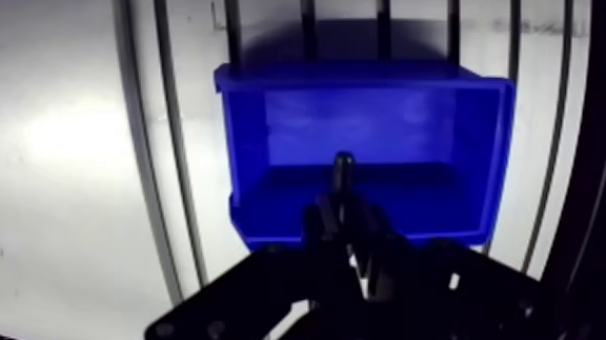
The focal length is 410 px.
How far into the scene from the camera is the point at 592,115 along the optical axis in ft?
4.005

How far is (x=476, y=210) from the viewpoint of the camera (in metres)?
0.240

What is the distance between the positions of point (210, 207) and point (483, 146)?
20.4 centimetres

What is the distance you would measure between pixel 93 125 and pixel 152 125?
0.046 metres

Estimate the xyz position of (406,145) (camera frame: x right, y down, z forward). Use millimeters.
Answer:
(75, -17, 286)

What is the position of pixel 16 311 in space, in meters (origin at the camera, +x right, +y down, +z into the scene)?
(-0.329, 0.167, 0.361)

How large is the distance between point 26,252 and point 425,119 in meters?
0.378

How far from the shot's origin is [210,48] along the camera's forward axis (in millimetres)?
260

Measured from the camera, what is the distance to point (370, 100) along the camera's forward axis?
27.2 centimetres

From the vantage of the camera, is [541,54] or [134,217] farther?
[134,217]

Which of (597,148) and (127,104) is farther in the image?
(597,148)

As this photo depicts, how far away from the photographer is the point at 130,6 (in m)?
0.248

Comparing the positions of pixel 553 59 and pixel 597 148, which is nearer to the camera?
pixel 553 59

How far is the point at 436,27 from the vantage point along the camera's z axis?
25.2 centimetres

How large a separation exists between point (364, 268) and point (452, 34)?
0.639ft

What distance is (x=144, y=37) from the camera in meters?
0.257

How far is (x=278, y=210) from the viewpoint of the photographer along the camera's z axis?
0.259 m

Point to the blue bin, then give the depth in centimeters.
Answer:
(372, 114), 27.6 centimeters
